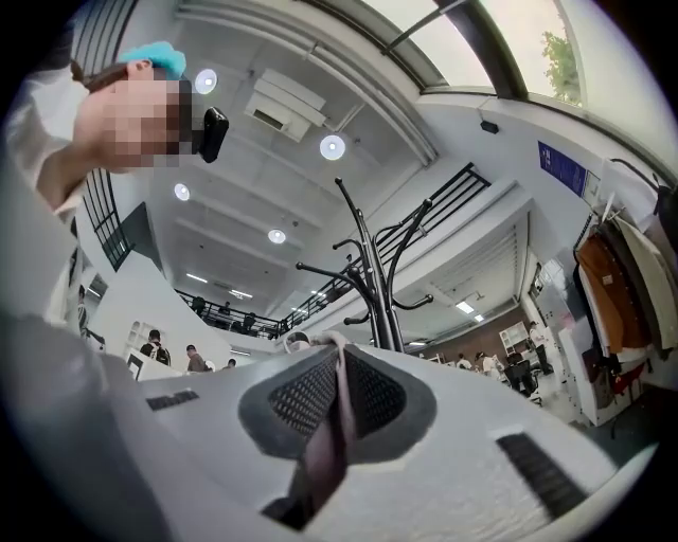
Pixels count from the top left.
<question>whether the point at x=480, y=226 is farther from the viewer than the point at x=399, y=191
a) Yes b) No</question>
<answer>b) No</answer>
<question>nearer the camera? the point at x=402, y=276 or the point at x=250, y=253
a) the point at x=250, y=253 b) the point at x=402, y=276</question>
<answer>b) the point at x=402, y=276</answer>
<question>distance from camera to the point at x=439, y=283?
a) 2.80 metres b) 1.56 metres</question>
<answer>a) 2.80 metres</answer>
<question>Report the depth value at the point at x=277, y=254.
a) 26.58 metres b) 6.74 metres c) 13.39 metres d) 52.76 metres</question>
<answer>b) 6.74 metres</answer>
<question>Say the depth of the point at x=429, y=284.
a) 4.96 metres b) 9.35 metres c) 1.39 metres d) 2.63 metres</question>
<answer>d) 2.63 metres</answer>
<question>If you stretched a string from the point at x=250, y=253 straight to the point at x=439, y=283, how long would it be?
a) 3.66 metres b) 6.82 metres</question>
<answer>b) 6.82 metres</answer>
